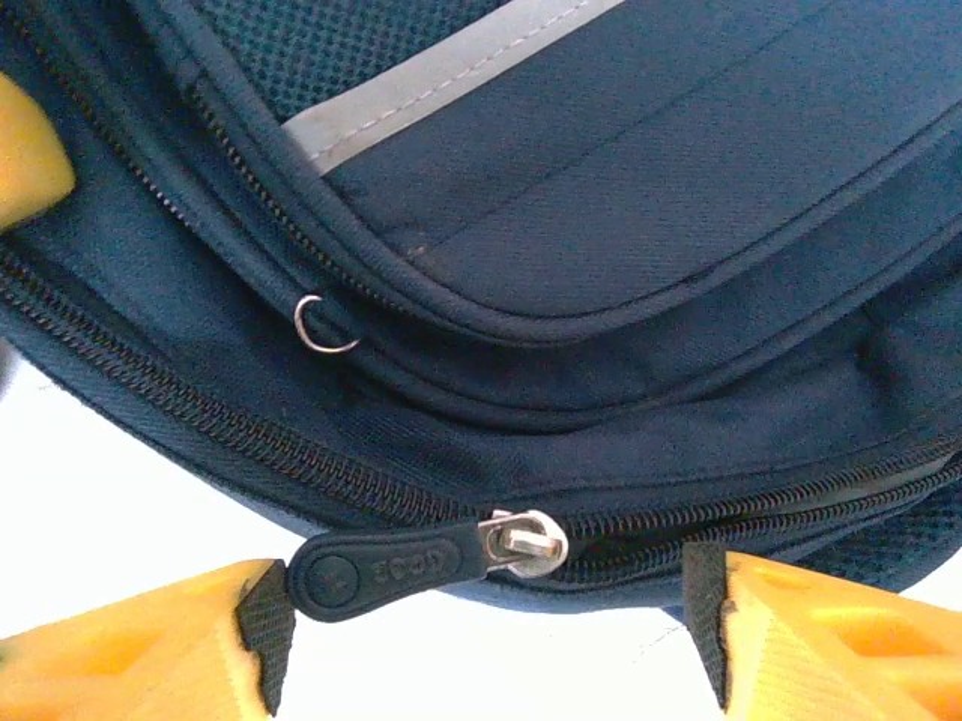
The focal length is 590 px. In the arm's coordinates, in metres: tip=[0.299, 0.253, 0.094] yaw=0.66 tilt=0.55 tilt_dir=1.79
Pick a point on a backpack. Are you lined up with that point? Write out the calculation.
Backpack: pixel (529, 296)
Spot straight below the gripper: (477, 565)
Offset right in the image ≈ 0.012 m
Offset up in the image ≈ 0.049 m
Image right, in the arm's axes = (cos(yaw), sin(yaw)) = (cos(0.66), sin(0.66)) = (0.790, 0.613)
Image up, in the arm's axes = (-sin(yaw), cos(yaw)) = (-0.613, 0.790)
Move = offset right × image right + offset up × image up = 0.012 × (0.790, 0.613) + 0.049 × (-0.613, 0.790) = (-0.021, 0.046) m
New position = tip + move = (0.299, 0.253) + (-0.021, 0.046) = (0.278, 0.299) m
Distance to move = √((-0.021)² + 0.046²) = 0.051 m
Lined up (within 0.02 m)? 0.051 ≥ 0.02, so no
